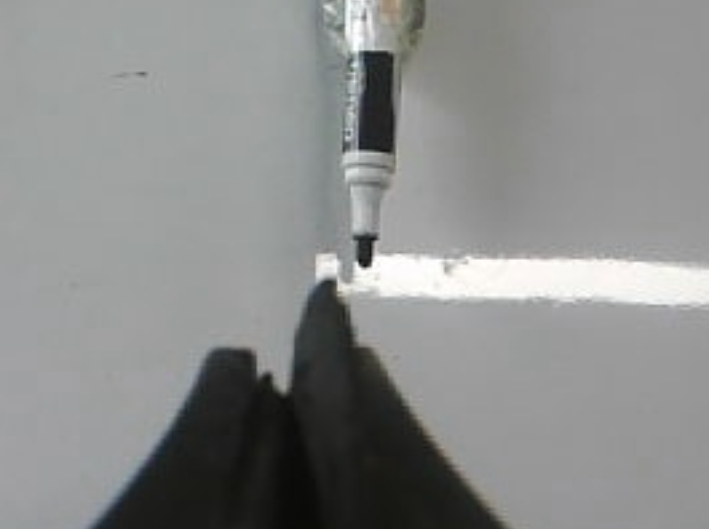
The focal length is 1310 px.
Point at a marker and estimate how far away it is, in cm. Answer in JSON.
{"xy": [375, 14], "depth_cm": 35.7}
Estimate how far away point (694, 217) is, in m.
0.376
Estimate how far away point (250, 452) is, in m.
0.102
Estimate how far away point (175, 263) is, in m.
0.367
